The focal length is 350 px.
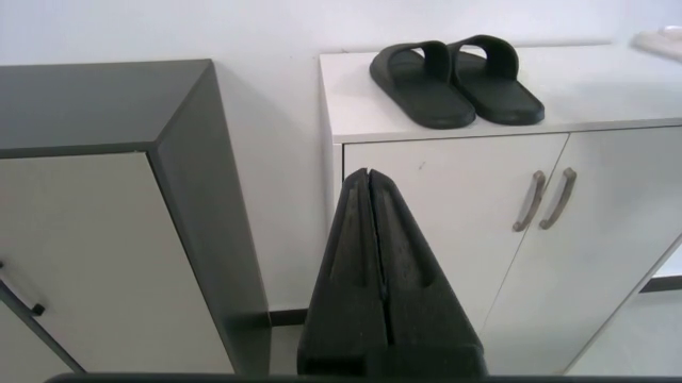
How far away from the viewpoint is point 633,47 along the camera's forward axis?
0.572 meters

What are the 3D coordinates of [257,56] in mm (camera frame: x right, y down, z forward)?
(-117, -204, 502)

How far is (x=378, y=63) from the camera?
40.2 centimetres

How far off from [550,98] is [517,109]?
0.083 meters

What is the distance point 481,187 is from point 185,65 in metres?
0.409

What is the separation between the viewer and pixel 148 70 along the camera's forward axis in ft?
1.474

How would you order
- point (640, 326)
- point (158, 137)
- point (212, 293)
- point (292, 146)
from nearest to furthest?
1. point (158, 137)
2. point (212, 293)
3. point (292, 146)
4. point (640, 326)

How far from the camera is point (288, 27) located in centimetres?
48.3

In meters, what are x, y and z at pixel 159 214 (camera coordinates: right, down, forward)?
(-0.176, 0.017, 0.340)

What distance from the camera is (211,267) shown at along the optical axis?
0.440 meters

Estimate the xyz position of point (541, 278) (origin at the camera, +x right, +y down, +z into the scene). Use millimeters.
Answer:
(290, 116, 490)

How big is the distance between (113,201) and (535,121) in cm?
41.1

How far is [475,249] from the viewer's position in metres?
0.433

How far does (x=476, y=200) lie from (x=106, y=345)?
0.538 m

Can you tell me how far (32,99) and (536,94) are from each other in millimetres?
554

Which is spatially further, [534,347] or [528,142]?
[534,347]

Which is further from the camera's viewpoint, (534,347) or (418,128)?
(534,347)

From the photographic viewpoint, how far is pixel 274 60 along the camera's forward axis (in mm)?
508

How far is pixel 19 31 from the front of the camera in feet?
1.460

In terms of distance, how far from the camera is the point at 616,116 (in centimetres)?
34.8

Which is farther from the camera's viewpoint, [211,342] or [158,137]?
[211,342]

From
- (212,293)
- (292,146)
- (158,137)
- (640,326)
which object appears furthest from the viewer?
(640,326)

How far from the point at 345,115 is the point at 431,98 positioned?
0.088m
